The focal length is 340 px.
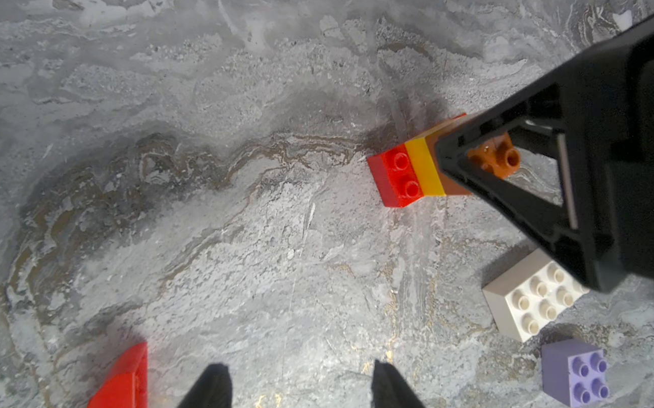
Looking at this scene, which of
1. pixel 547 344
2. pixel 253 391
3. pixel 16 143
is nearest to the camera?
pixel 16 143

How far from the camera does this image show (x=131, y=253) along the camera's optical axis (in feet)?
0.543

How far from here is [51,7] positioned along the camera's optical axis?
0.152 m

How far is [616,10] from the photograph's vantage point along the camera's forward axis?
0.917 feet

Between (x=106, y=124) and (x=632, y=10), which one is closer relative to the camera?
(x=106, y=124)

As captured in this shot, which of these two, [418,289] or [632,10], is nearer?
[418,289]

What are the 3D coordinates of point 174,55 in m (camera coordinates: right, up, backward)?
(-0.081, 0.074, -0.171)

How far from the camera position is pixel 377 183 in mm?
208

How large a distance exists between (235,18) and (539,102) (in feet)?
0.498

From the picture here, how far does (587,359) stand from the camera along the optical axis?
24.1 cm

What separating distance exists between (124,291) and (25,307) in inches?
1.68

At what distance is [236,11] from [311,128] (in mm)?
73

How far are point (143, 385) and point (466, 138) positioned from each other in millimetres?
193

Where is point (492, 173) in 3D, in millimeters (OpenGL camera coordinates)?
(78, 14, -168)

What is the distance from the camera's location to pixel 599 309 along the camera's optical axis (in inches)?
10.75

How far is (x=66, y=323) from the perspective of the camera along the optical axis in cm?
15.7

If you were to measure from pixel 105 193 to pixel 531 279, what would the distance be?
0.252 metres

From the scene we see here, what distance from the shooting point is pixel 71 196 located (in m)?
0.156

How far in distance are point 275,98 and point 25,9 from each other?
125 mm

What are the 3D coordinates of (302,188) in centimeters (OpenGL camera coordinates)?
(-1.5, 0.9, -19.5)

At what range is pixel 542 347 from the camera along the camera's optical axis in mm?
254

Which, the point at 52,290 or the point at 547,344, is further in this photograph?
the point at 547,344

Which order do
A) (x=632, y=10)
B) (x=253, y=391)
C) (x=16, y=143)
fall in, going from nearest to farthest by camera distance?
1. (x=16, y=143)
2. (x=253, y=391)
3. (x=632, y=10)
